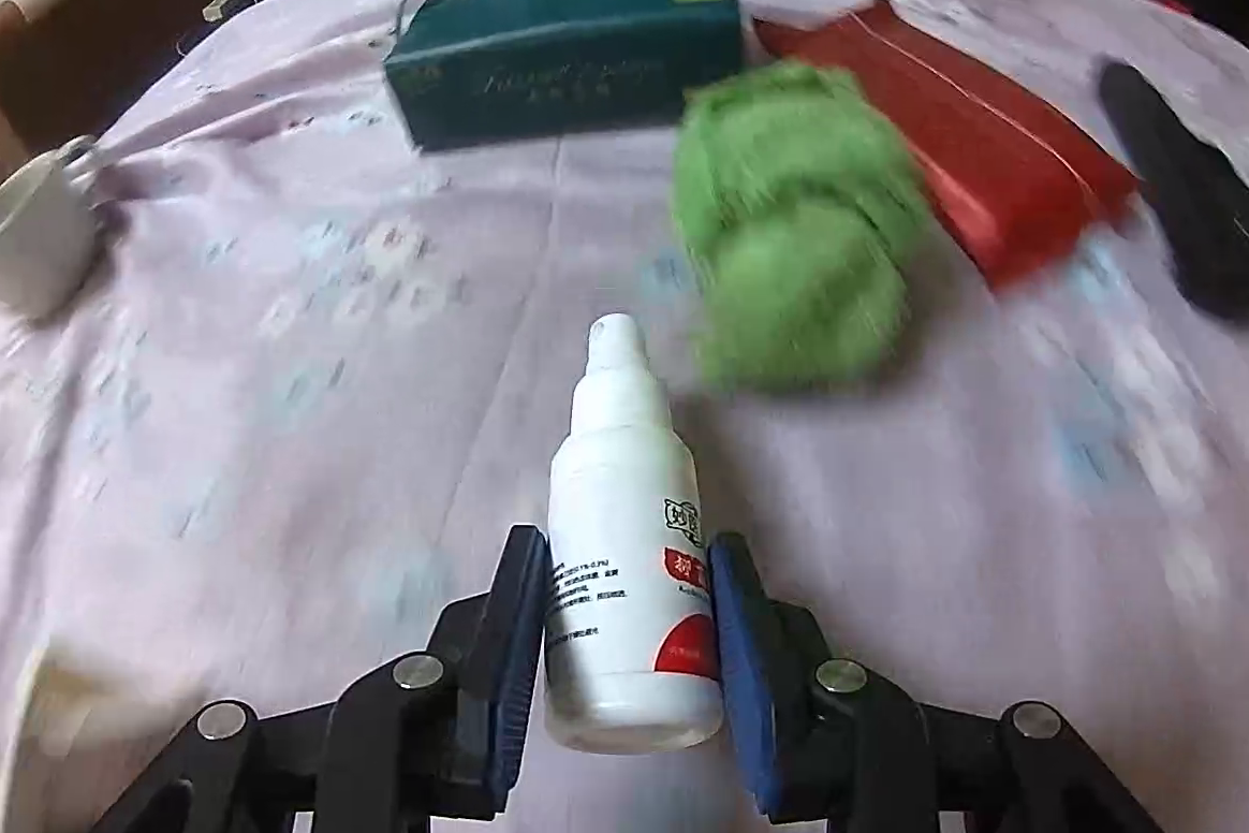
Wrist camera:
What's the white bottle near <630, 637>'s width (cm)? 2.6 cm
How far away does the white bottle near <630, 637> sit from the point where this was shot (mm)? 94 mm
